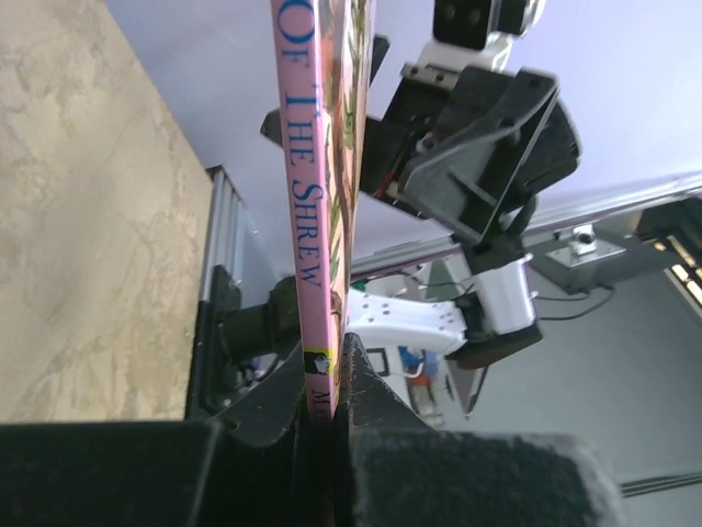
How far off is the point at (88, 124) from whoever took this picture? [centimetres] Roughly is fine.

About 38 cm

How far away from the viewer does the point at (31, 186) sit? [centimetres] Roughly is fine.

About 30 cm

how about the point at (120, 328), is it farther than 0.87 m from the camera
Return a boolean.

False

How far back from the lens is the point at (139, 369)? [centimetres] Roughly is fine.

About 37 cm

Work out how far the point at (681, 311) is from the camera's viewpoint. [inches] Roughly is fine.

About 119 in

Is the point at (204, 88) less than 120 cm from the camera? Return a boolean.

True

